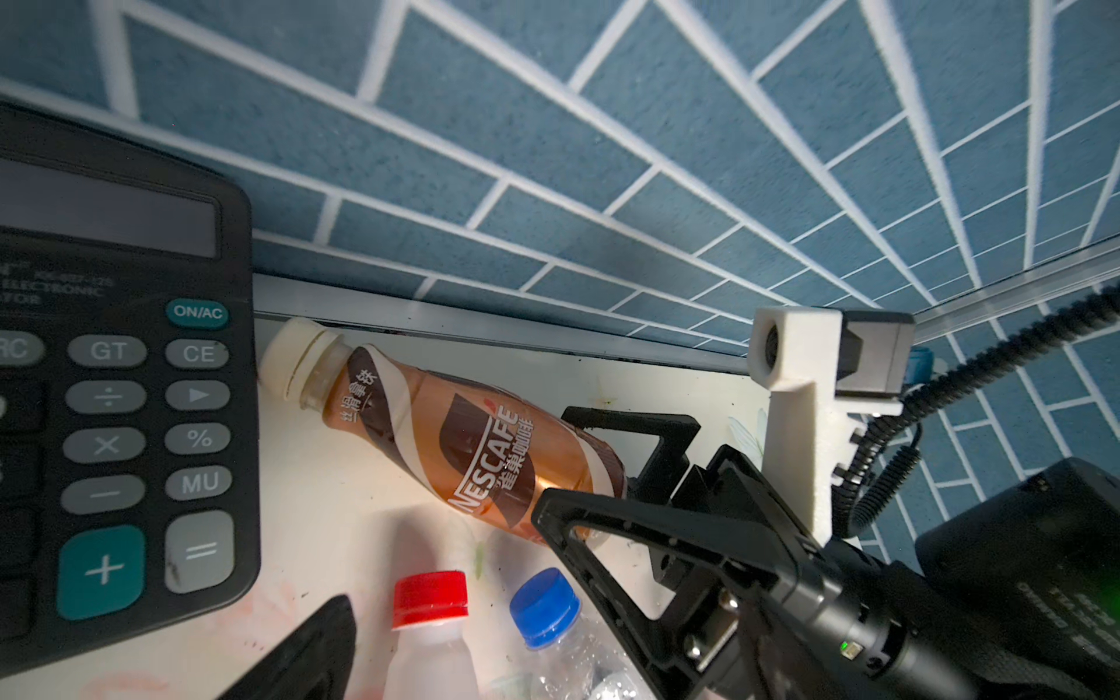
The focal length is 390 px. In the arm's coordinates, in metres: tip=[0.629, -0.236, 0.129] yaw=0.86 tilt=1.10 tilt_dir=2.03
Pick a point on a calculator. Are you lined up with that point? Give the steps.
Calculator: pixel (130, 489)
Where the gripper would land if lowered vertically: (405, 611)
Error right in the image: about -0.092 m
Error up in the image: about 0.032 m
Image right, in the arm's axes = (cos(yaw), sin(yaw)) = (cos(0.86), sin(0.86)) = (0.652, 0.758)
Image up, in the arm's axes = (-sin(yaw), cos(yaw)) = (-0.758, 0.652)
Move = error right * image right + error up * image up = -0.092 * (0.652, 0.758) + 0.032 * (-0.758, 0.652) = (-0.084, -0.049) m
New position = tip + move = (0.629, -0.236) + (-0.084, -0.049) = (0.545, -0.285) m
Length of the move = sqrt((-0.084)^2 + (-0.049)^2) = 0.097 m
Lined up (within 0.02 m)? 0.097 >= 0.02, so no
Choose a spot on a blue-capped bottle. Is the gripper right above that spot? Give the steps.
Blue-capped bottle: pixel (577, 669)
Where the gripper would land if lowered vertically: (405, 611)
Error right in the image: about 0.109 m
Error up in the image: about -0.027 m
Image right, in the arm's axes = (cos(yaw), sin(yaw)) = (cos(0.86), sin(0.86)) = (0.652, 0.758)
Image up, in the arm's axes = (-sin(yaw), cos(yaw)) = (-0.758, 0.652)
Move = error right * image right + error up * image up = 0.109 * (0.652, 0.758) + (-0.027) * (-0.758, 0.652) = (0.092, 0.065) m
New position = tip + move = (0.629, -0.236) + (0.092, 0.065) = (0.721, -0.171) m
Length of the move = sqrt(0.092^2 + 0.065^2) = 0.113 m
Lined up (within 0.02 m)? 0.113 >= 0.02, so no
